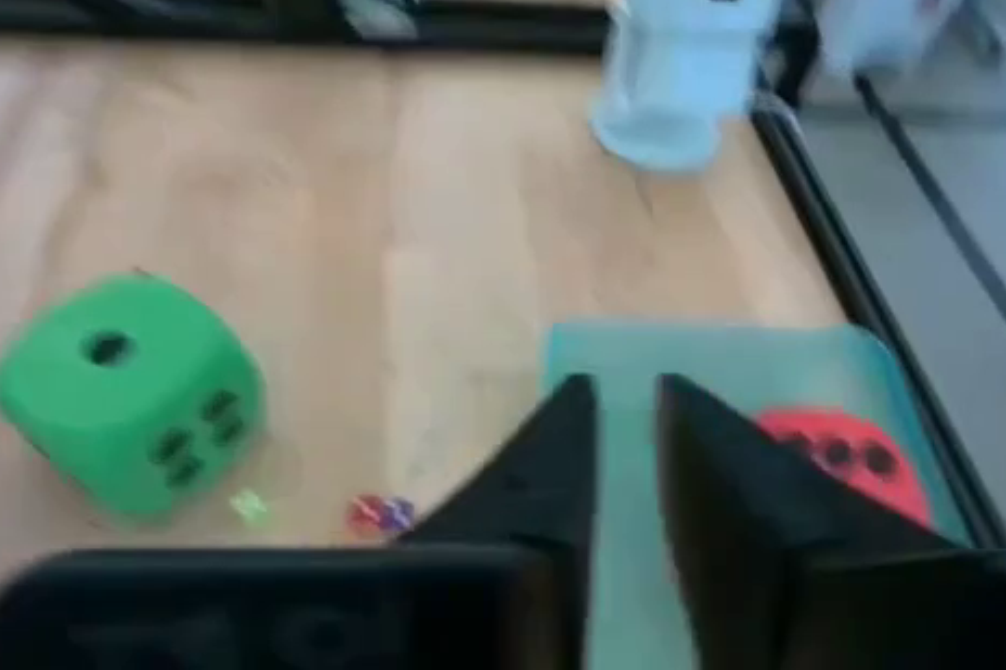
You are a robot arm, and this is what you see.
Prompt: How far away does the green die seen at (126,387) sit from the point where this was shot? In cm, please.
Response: The camera is 28.2 cm from the green die seen at (126,387).

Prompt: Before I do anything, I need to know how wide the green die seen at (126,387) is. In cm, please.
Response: Just about 10.3 cm.

